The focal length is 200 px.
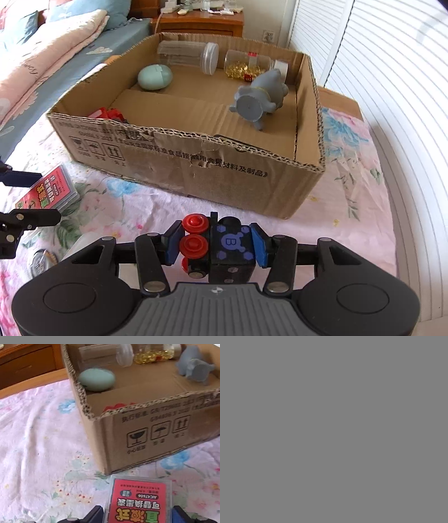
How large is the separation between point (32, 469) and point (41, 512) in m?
0.060

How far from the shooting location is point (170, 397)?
0.161 metres

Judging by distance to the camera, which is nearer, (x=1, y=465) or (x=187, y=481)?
(x=187, y=481)

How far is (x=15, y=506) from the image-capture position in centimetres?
18.3

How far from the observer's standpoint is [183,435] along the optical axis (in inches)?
7.84

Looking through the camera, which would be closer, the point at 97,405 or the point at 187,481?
the point at 187,481

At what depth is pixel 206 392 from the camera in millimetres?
169

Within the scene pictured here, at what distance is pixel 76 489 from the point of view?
192mm

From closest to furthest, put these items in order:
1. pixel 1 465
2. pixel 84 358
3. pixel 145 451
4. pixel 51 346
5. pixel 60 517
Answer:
pixel 60 517, pixel 145 451, pixel 1 465, pixel 84 358, pixel 51 346

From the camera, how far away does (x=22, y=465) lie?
222 mm

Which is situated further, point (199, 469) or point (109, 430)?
point (199, 469)

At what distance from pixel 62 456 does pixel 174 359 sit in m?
0.302

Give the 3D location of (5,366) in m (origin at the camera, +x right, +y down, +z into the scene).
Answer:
(-0.555, -0.365, 0.898)

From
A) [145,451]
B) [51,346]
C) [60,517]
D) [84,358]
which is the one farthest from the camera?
[51,346]

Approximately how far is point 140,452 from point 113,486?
0.049 metres

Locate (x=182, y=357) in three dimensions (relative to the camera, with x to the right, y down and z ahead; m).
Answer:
(0.116, -0.130, 0.299)

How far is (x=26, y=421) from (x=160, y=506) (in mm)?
233

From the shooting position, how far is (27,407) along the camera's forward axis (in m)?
0.311

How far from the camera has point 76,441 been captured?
243 mm

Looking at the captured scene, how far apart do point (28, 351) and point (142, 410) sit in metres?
0.989

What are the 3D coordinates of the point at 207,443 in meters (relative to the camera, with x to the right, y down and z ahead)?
(0.119, 0.009, 0.221)

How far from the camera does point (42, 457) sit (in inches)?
8.99

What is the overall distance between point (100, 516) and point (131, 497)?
33mm
